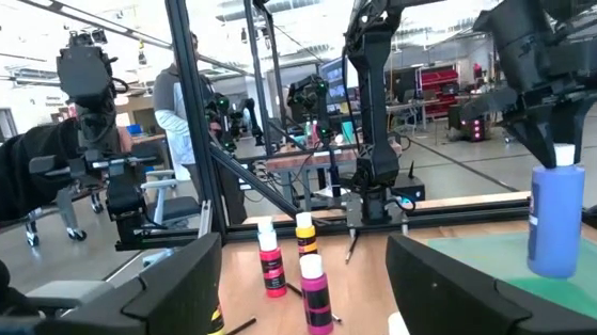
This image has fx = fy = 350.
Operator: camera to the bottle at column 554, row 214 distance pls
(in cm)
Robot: Estimated at 40.8cm.
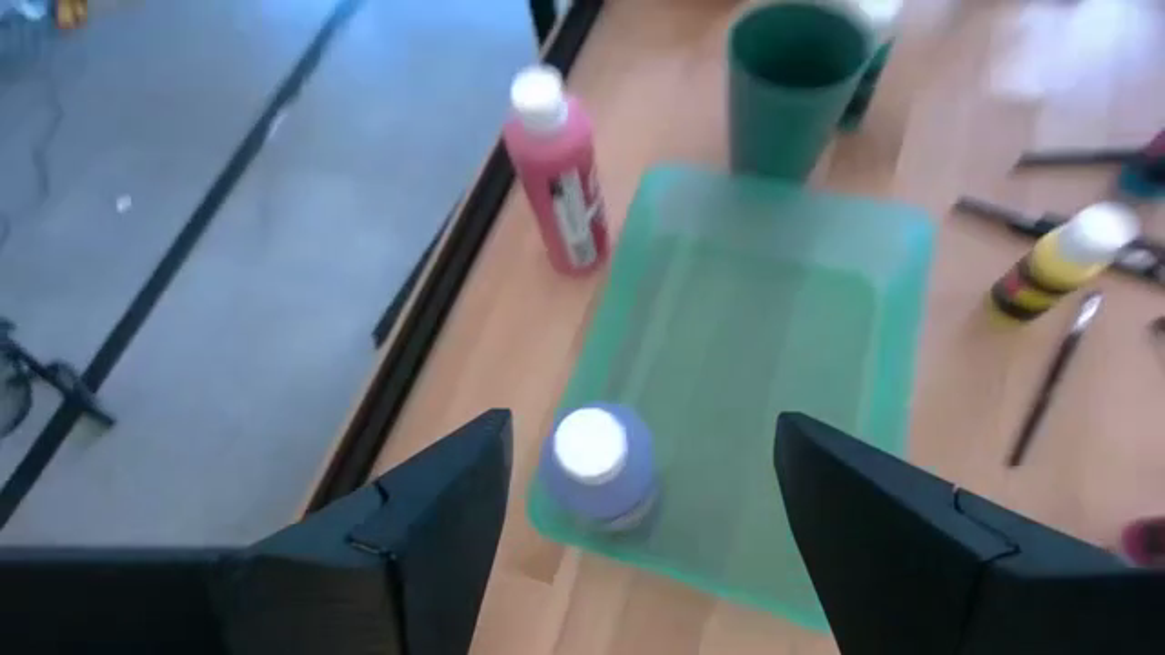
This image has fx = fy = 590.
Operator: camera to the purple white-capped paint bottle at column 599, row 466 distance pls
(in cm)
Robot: Estimated at 22.7cm.
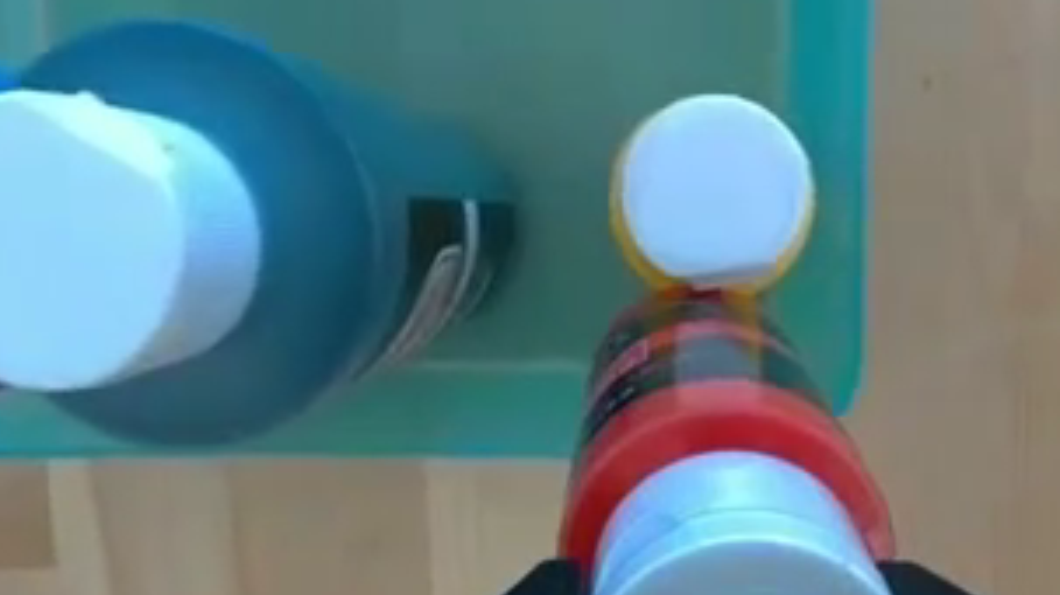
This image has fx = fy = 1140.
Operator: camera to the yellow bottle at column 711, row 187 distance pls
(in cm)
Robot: Estimated at 16.2cm.
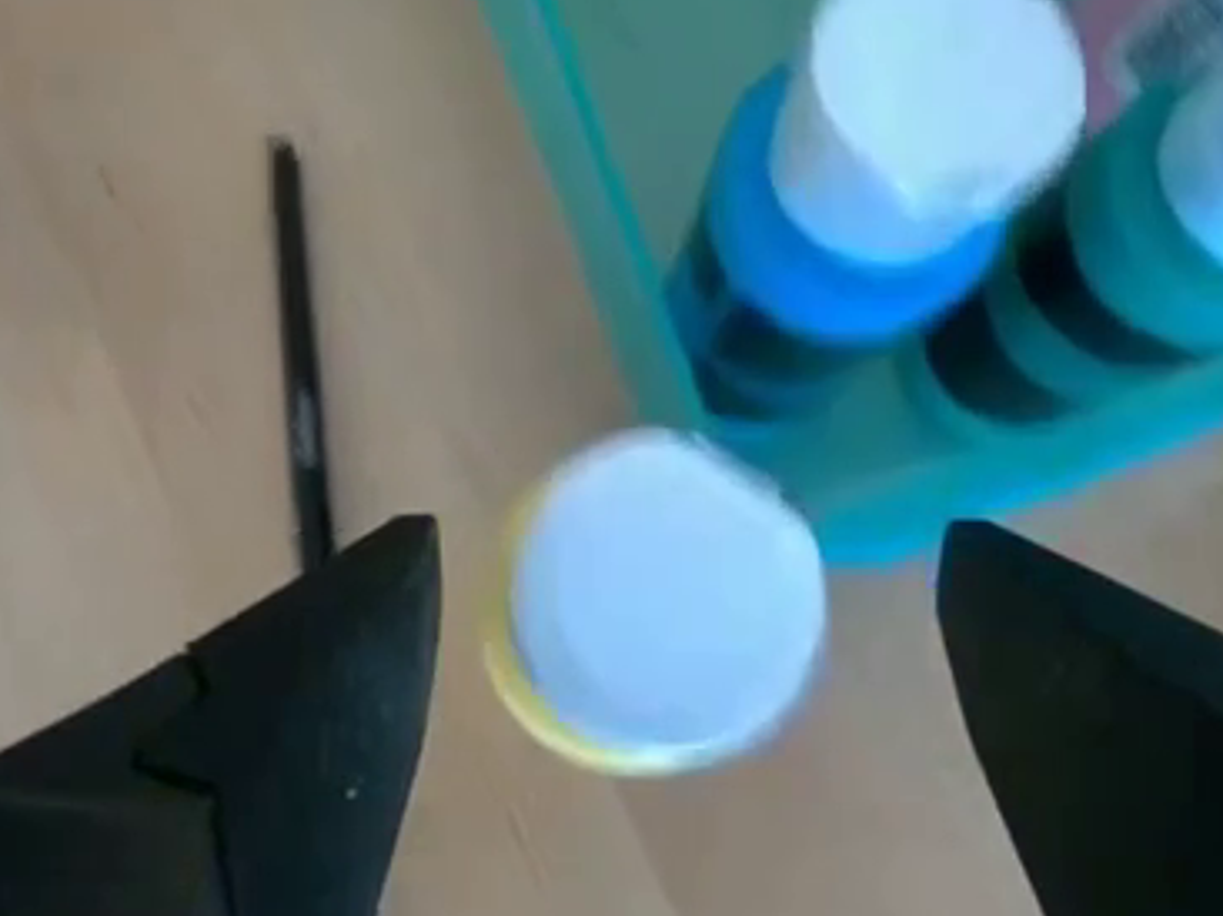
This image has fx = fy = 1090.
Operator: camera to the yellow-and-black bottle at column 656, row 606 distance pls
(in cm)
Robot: Estimated at 8.9cm.
